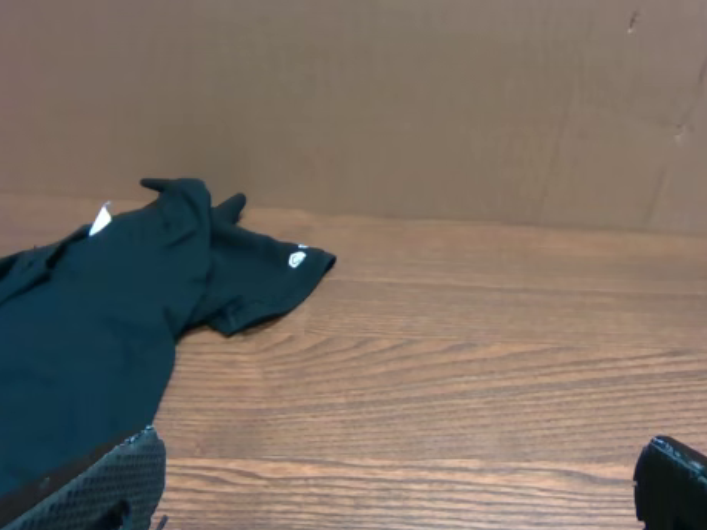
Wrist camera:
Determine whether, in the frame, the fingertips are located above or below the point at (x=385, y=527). Above
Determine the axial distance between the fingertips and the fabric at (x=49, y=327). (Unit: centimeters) 20.0 cm
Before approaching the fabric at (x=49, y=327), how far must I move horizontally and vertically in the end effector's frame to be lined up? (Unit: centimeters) Left: 22.8 cm; down: 9.7 cm
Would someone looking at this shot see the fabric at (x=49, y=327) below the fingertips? No
